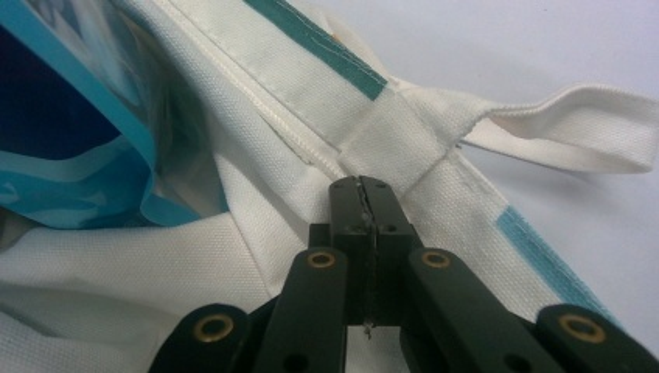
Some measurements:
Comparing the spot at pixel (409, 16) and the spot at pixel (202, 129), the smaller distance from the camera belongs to the spot at pixel (202, 129).
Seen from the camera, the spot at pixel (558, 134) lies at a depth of 11.7 cm.
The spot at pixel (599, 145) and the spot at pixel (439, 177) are 6.0 cm apart.
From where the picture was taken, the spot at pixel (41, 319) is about 10.9 cm away.
